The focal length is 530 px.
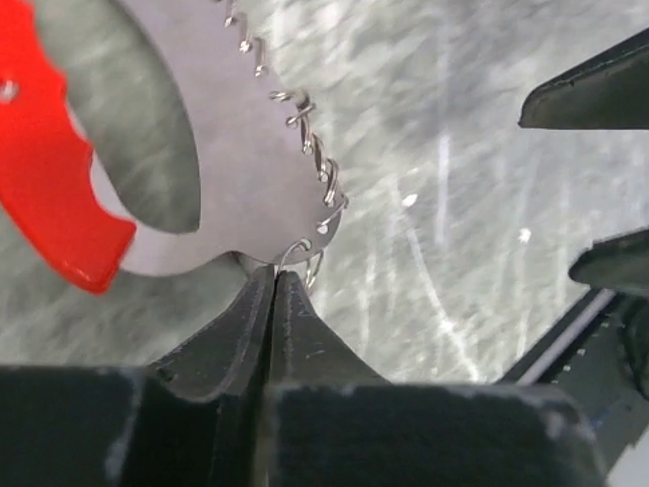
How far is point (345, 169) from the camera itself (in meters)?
0.242

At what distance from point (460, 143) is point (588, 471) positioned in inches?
10.80

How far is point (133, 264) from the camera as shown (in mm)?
143

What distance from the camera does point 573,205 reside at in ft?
1.212

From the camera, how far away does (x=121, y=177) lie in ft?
0.592

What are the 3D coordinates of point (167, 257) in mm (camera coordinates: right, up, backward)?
(-45, -4, -149)

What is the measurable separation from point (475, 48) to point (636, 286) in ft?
0.648

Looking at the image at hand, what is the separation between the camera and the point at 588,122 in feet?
0.555

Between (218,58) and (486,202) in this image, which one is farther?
(486,202)

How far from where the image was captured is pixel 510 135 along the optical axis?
318 mm

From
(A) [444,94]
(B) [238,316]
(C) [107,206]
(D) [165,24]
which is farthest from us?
(A) [444,94]

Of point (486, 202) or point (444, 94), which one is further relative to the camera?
point (486, 202)

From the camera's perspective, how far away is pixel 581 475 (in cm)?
3.2

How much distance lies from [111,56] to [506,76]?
0.231 metres

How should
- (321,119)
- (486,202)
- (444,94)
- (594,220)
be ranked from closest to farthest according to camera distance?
(321,119) → (444,94) → (486,202) → (594,220)

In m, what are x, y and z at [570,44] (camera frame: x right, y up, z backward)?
(0.166, 0.134, -0.352)

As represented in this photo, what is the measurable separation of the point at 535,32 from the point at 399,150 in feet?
0.469

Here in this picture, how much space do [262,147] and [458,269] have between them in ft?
0.555

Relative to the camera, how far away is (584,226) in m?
0.381

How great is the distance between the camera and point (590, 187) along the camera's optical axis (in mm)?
383

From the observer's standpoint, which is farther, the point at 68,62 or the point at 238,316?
the point at 68,62

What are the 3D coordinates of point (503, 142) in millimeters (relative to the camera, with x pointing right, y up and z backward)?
(107, 61, -315)

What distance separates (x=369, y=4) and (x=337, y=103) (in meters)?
0.052
